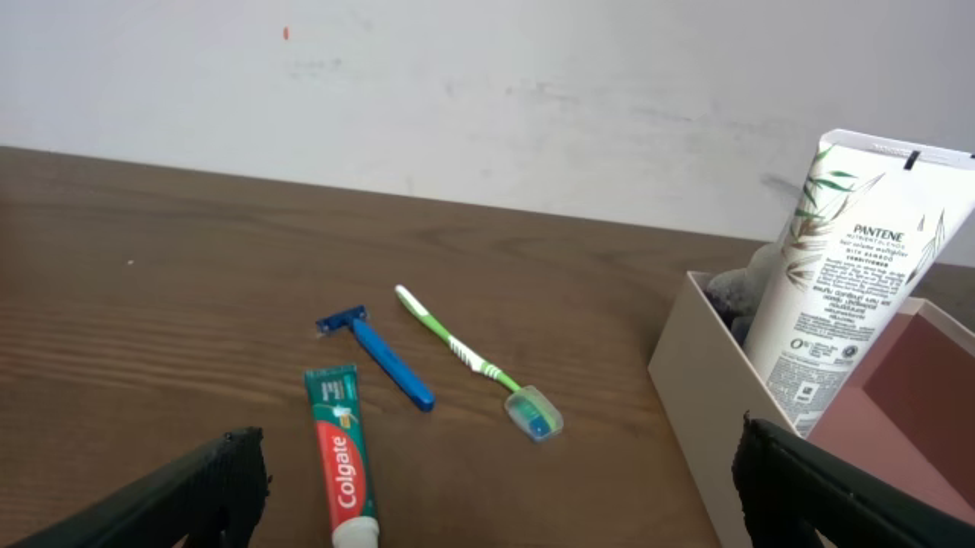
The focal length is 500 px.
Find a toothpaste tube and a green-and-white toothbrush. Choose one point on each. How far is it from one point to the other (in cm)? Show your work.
Toothpaste tube: pixel (329, 382), depth: about 31.8 cm
Green-and-white toothbrush: pixel (533, 411), depth: about 31.8 cm
Gap in the image plane: about 13.3 cm
Depth gap = 31.8 - 31.8 = 0.0 cm
Straight-line distance = sqrt(gap in the image plane^2 + depth gap^2) = sqrt(13.3^2 + 0.0^2) = 13.3 cm
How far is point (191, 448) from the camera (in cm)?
27.5
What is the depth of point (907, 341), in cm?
36.7
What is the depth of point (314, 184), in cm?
60.4
